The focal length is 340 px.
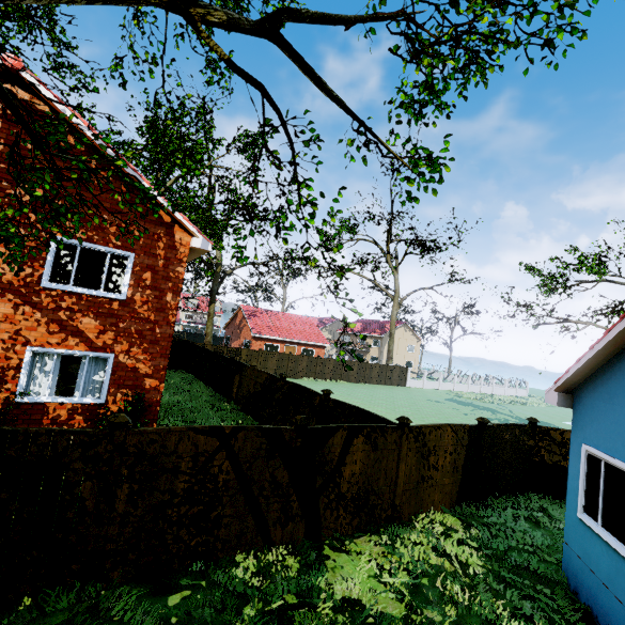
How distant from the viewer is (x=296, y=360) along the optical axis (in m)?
33.9

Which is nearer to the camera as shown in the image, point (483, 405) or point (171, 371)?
point (171, 371)

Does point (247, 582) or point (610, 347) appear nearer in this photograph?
point (247, 582)

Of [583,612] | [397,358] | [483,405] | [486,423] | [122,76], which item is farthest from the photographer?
[397,358]

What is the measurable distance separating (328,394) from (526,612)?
6652 mm

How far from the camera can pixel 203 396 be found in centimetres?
1846

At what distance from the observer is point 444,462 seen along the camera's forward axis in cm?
948

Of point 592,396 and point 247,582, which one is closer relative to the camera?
point 247,582

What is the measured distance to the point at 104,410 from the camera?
386 inches

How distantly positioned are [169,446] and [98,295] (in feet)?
19.9

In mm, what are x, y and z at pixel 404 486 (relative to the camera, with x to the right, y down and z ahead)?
(2261, 4307, 8618)

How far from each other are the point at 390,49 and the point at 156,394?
1036 cm

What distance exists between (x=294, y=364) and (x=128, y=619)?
29011mm

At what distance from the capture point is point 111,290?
392 inches

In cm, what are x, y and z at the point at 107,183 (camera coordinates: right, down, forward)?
(-386, -243, 630)

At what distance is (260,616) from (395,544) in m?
3.73

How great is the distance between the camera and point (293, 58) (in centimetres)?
418

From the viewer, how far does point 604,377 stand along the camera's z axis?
6606mm

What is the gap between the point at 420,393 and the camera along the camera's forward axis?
3765 cm

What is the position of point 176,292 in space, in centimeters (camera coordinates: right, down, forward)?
(-432, -65, 1078)

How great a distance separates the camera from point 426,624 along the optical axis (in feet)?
17.6

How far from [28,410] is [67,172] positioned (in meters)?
6.44

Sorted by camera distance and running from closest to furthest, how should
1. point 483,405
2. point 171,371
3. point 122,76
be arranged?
point 122,76
point 171,371
point 483,405
